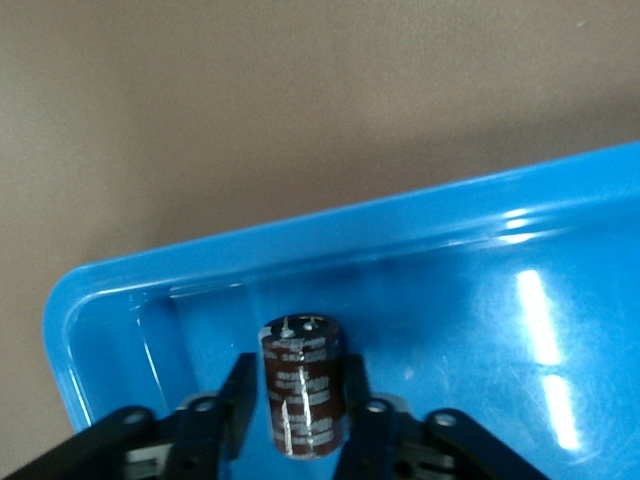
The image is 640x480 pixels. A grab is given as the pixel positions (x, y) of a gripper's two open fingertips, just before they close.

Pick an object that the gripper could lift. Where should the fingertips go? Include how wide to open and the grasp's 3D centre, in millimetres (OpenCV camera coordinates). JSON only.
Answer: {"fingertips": [[255, 368], [375, 369]], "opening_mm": 50, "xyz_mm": [-4, 50, 155]}

